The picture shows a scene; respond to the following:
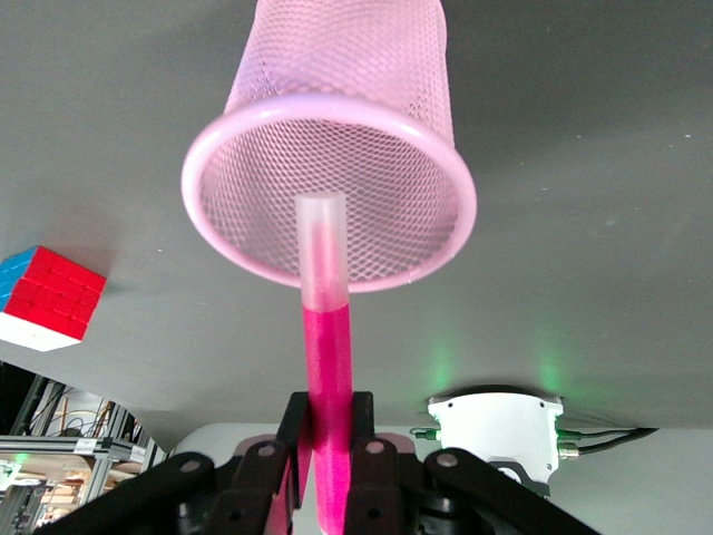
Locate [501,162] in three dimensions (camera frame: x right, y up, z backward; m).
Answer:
(0.079, 0.061, -0.238)

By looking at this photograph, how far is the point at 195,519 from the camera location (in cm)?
10.6

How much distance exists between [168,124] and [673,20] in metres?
0.234

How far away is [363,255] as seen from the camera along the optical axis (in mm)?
173

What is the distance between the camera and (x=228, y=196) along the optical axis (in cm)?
15.1

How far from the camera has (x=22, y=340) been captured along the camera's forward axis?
35.5 cm

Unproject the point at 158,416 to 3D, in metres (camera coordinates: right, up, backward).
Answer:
(-0.407, -0.291, -0.868)

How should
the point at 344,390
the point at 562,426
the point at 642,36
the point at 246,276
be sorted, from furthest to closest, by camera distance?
the point at 562,426
the point at 246,276
the point at 642,36
the point at 344,390

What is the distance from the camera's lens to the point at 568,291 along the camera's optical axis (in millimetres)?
351

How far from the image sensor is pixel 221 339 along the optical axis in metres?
0.485

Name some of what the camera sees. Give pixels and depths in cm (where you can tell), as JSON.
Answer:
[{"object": "magenta-pink marker", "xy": [324, 369], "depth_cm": 13.7}, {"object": "pink mesh cup", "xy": [335, 156]}]

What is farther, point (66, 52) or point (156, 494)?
point (66, 52)

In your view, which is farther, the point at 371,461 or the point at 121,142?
the point at 121,142

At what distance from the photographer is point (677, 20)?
0.171 m

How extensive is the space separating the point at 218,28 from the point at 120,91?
2.66 inches

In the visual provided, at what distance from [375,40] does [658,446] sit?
88.1 centimetres

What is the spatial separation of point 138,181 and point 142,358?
366 millimetres

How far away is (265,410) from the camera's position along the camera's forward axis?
774 mm
